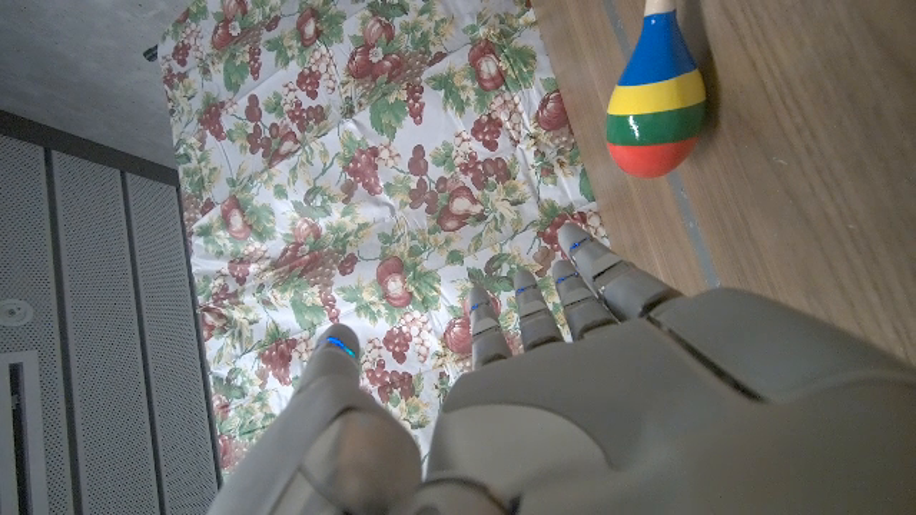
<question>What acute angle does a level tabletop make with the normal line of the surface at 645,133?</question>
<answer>Approx. 30°</answer>
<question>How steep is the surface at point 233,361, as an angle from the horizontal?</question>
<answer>Approx. 90°</answer>
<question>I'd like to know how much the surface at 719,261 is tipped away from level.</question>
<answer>Approx. 0°</answer>
